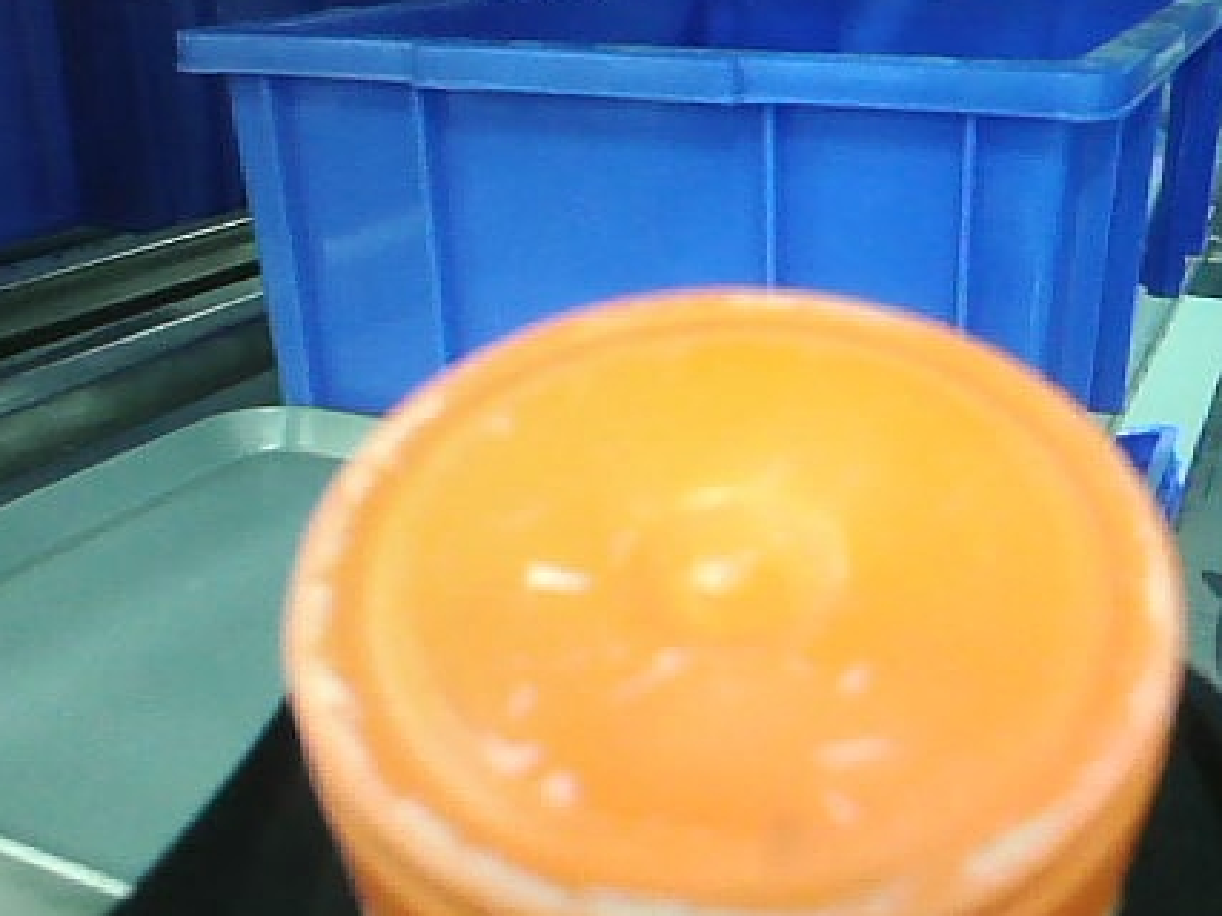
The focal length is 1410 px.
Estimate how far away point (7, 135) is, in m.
0.83
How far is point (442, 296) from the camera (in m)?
0.54
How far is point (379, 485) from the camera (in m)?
0.08
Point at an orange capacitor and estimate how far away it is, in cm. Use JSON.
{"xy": [736, 619], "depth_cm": 7.6}
